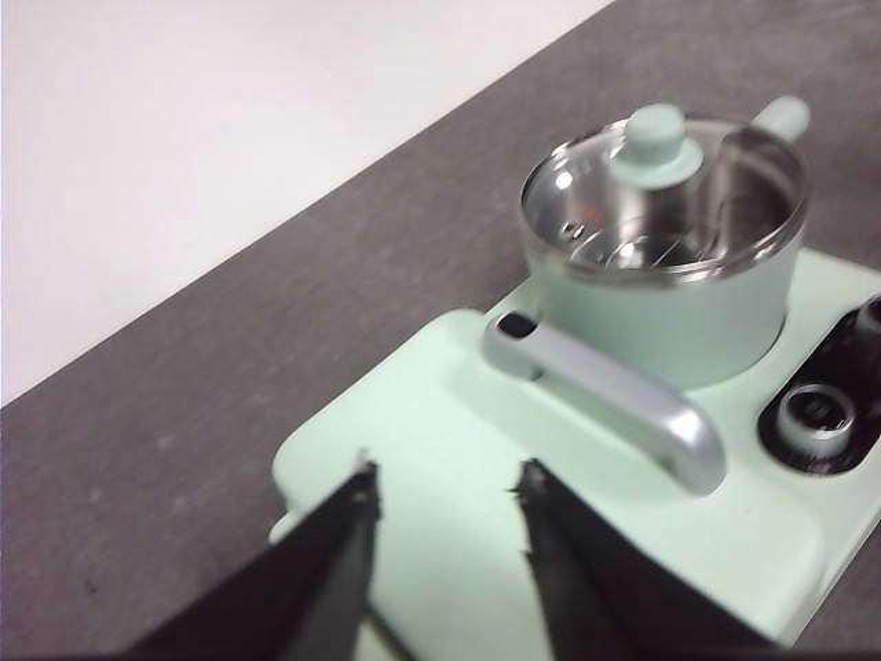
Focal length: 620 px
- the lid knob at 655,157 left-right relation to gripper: right
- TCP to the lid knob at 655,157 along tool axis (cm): 23.9
